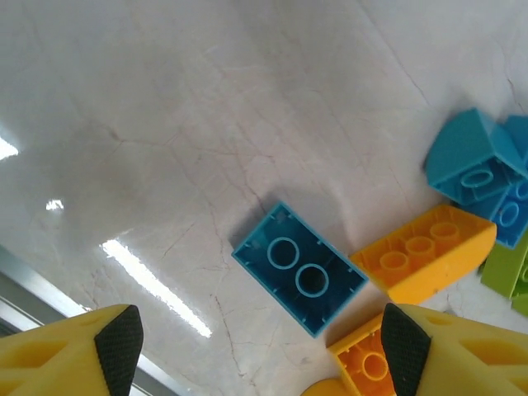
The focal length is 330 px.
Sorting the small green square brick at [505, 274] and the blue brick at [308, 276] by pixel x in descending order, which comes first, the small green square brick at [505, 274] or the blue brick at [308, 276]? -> the small green square brick
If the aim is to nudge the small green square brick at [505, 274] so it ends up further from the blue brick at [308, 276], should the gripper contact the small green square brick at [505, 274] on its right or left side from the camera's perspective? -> left
